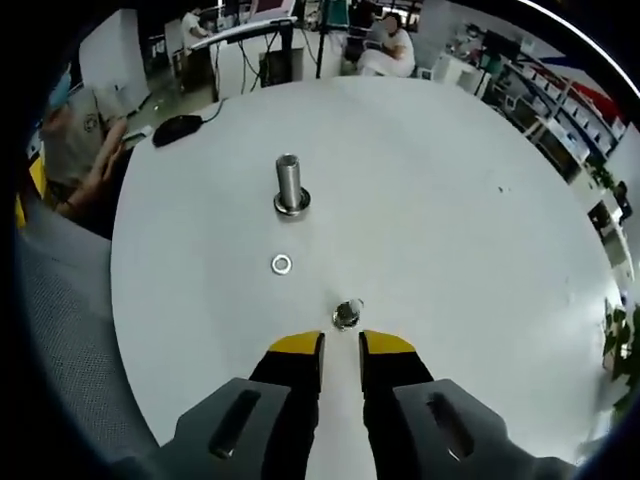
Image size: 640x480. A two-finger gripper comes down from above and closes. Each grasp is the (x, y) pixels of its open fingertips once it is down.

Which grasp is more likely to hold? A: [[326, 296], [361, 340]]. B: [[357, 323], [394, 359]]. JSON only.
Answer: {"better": "A", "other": "finger_hits_object"}

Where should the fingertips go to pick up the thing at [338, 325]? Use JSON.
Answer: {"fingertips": [[329, 333], [359, 302]]}

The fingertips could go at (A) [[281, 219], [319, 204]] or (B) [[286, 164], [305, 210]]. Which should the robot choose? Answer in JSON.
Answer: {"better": "B", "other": "misses"}

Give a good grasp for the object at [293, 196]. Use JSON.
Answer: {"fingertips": [[268, 190], [313, 184]]}

